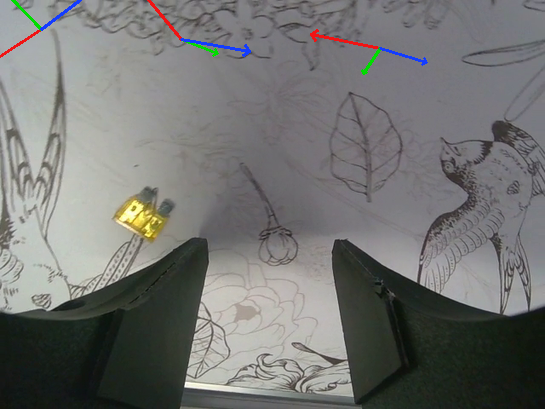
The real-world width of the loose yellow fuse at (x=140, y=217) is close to 0.018 m.
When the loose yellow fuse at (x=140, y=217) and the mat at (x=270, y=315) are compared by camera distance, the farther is the mat.
